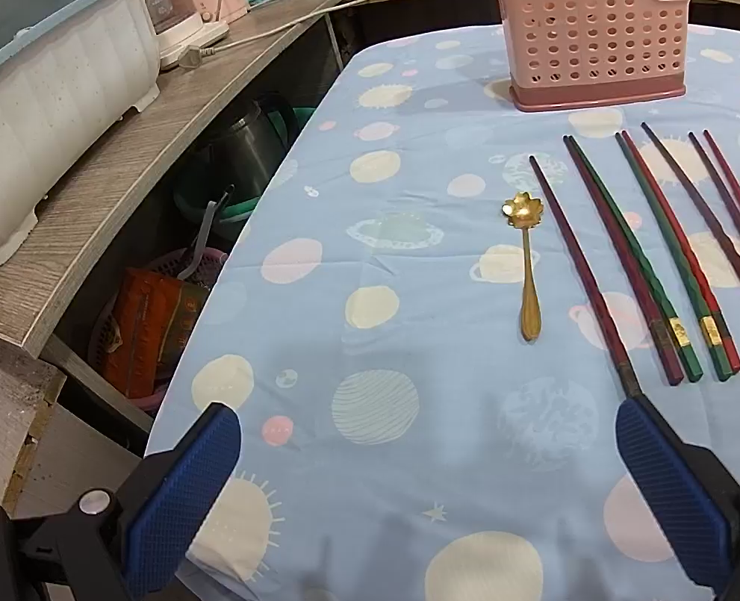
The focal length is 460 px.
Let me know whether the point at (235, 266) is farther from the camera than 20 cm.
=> Yes.
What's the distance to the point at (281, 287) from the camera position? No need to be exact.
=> 33 cm.
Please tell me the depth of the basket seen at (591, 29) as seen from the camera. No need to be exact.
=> 32 cm.
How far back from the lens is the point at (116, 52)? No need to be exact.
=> 42 cm.
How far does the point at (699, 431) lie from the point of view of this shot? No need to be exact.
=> 18 cm.
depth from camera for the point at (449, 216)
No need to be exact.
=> 32 cm.
